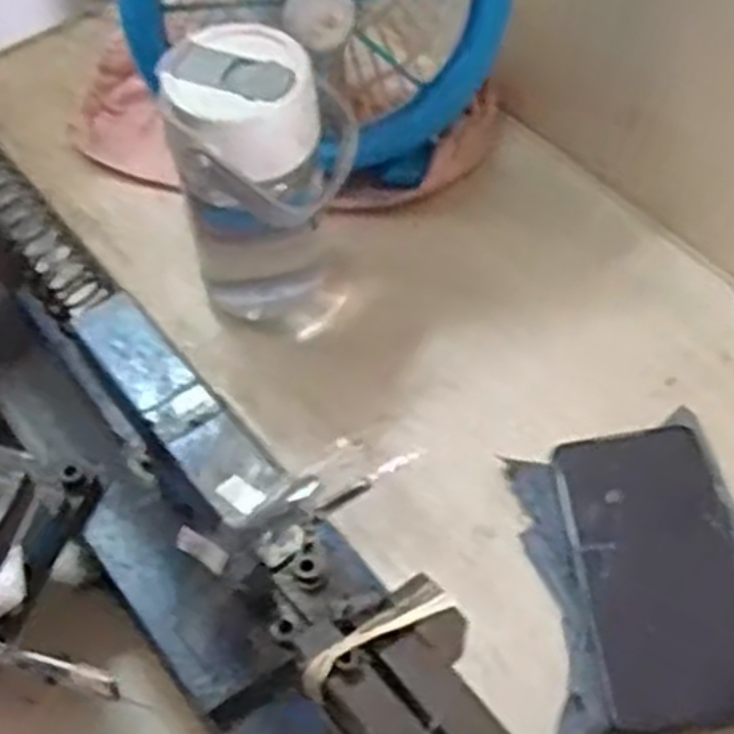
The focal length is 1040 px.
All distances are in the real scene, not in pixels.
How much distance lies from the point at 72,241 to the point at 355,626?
23.1 centimetres

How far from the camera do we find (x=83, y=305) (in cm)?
44.2

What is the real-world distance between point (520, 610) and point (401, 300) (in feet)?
0.705

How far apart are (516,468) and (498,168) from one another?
0.238 m

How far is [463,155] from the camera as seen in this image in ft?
2.344

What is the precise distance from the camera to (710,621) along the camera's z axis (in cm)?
49.6

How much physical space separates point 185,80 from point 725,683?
1.306 feet

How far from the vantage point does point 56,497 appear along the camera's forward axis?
481mm

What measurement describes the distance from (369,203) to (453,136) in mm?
75

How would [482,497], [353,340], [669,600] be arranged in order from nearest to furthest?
[669,600] < [482,497] < [353,340]

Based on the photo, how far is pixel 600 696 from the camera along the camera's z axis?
1.592 feet

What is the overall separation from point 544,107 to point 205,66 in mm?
261

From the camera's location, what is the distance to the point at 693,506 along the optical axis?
20.82 inches

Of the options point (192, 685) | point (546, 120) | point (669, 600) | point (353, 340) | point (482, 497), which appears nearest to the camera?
point (192, 685)

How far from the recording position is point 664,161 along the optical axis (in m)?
0.664

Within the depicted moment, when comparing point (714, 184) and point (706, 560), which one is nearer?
point (706, 560)

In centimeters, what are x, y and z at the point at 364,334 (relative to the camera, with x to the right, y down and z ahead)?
(-0.2, -2.0, 63.9)

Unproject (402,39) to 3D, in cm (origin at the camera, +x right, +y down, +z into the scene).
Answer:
(2.4, -22.6, 74.0)

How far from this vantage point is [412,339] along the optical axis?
0.635 m

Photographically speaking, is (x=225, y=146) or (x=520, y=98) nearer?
(x=225, y=146)

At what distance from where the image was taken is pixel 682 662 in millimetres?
490

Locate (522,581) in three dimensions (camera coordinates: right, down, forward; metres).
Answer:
(0.080, 0.110, 0.533)

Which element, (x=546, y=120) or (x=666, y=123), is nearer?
(x=666, y=123)
